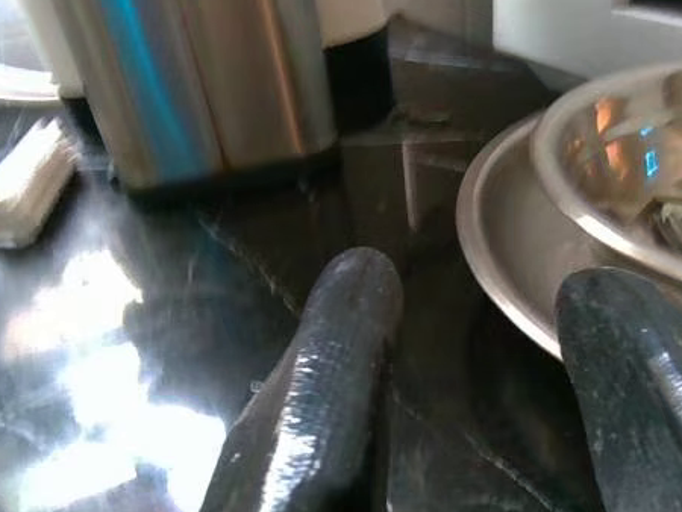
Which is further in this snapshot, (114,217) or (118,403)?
(114,217)

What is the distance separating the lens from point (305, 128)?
298mm

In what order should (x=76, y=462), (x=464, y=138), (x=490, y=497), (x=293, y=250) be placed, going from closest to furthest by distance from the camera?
(x=490, y=497)
(x=76, y=462)
(x=293, y=250)
(x=464, y=138)

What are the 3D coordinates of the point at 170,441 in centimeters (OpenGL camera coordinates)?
(-4.6, -5.0, -16.8)

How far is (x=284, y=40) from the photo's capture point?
0.274 meters

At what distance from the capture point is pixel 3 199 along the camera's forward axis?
27.4cm

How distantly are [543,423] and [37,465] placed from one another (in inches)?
5.28

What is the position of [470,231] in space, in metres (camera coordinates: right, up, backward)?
(0.037, 0.007, -0.170)

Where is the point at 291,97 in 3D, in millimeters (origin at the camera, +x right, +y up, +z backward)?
(-22, 74, -288)

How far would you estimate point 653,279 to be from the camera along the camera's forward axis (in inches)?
4.95

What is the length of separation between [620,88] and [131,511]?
7.30 inches

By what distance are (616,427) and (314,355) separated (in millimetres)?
39

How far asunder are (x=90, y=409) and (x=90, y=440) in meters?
0.012

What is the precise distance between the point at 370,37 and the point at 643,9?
0.569 ft

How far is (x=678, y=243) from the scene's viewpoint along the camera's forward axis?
0.183 metres

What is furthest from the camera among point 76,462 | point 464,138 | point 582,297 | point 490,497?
point 464,138

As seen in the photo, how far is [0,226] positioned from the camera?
0.909ft

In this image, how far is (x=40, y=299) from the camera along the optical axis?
0.237m

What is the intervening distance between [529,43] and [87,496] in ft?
1.447

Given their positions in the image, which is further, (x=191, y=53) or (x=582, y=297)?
(x=191, y=53)

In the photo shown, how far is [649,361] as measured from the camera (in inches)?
2.57

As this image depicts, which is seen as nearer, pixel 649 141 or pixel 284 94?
pixel 649 141

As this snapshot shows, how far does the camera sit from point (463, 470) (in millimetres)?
146
